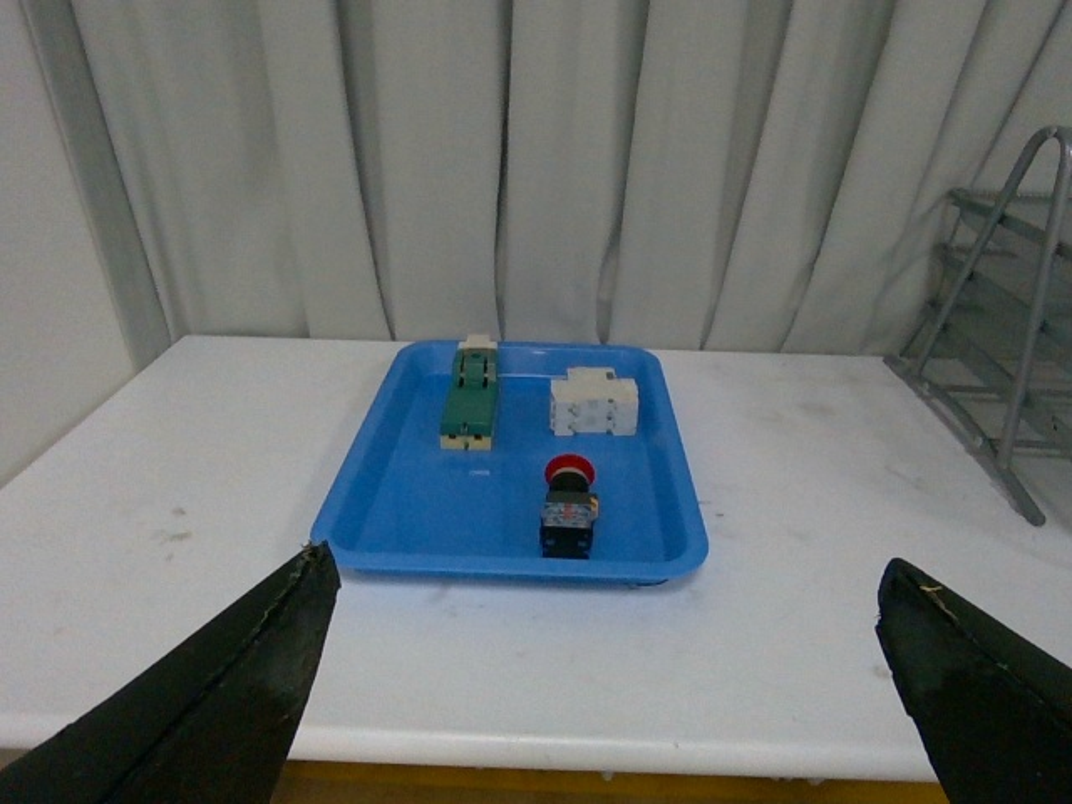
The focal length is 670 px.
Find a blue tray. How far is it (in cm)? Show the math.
Position in the image: (414, 506)
Endpoints: (347, 454), (687, 467)
Span in the image = sqrt((687 - 347)^2 + (467 - 454)^2) = 340 px
True span: about 26.2 cm
Depth = focal length * true span / span in the image = 670 * 26.2 / 340 = 51.6 cm
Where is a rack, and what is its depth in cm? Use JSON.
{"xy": [989, 359], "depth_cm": 58.8}
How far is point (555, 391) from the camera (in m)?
0.600
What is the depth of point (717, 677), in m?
0.390
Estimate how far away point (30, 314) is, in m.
0.565
